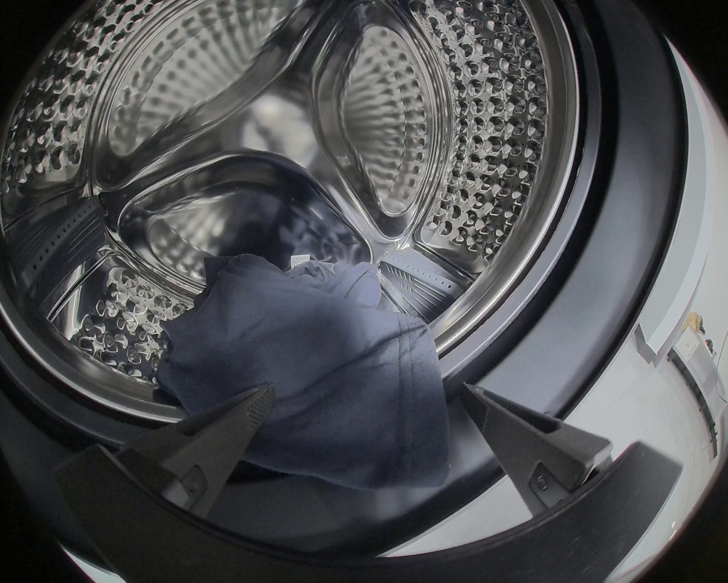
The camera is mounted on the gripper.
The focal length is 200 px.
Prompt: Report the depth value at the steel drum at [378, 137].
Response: Around 223mm.

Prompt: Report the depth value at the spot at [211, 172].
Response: Around 167mm.

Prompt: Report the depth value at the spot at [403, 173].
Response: Around 276mm.

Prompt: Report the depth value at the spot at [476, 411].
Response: Around 76mm.

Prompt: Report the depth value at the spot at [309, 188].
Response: Around 230mm.

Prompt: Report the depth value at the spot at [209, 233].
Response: Around 213mm.

